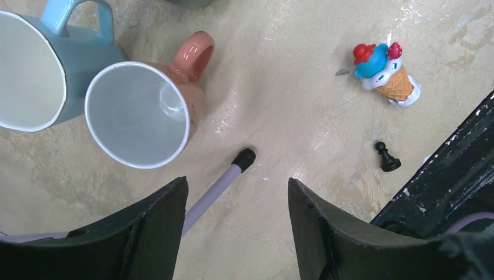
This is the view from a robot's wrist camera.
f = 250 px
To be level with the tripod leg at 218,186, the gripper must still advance 5.6 cm.
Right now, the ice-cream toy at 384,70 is 17.2 cm from the gripper tips.
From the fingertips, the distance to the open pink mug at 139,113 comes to 14.5 cm.
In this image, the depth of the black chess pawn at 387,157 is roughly 27.1 cm.
